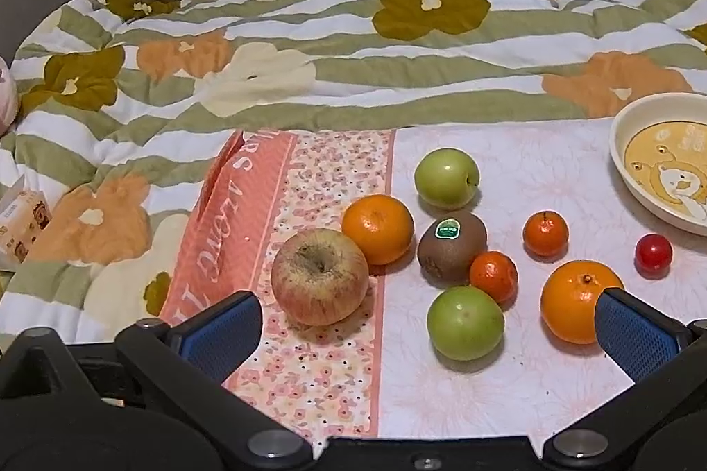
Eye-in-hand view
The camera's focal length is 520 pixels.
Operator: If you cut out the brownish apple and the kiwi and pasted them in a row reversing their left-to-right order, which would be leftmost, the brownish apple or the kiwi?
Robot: the kiwi
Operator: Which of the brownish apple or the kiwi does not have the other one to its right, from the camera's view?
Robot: the kiwi
